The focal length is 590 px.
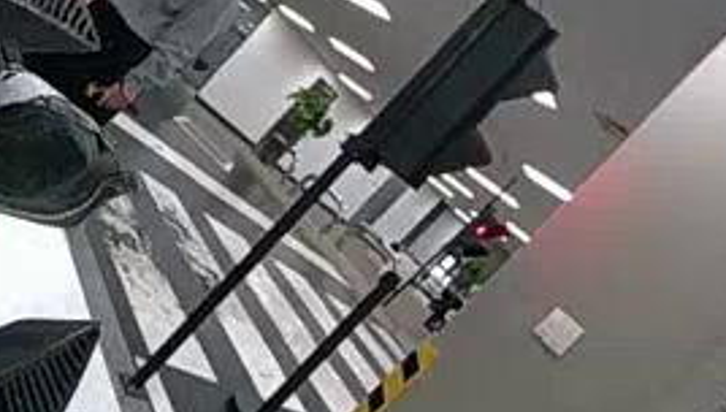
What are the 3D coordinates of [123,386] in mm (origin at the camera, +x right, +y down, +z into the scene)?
(-835, 628, 1990)

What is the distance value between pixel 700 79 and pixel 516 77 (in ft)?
2.71

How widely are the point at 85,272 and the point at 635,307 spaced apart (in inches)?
84.09

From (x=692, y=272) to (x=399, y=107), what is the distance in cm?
109.0

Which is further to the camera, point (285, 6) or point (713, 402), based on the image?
point (285, 6)

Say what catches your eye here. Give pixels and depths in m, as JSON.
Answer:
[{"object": "packet", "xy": [44, 158], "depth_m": 0.207}]

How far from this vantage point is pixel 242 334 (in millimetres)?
3320

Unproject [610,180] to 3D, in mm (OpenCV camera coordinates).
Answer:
(925, -100, 2318)

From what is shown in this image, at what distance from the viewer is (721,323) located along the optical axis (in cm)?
192.6

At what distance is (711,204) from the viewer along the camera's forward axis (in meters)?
2.10

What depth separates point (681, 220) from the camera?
2.12 metres

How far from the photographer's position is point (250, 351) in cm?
321.7

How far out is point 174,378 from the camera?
232.5cm

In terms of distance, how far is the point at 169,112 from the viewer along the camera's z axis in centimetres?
701.0

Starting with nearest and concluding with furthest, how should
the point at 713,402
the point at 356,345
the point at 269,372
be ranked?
the point at 713,402, the point at 269,372, the point at 356,345

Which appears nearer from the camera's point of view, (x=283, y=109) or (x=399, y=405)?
(x=399, y=405)

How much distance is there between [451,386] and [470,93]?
1.08m

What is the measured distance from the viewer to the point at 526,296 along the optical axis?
2273mm
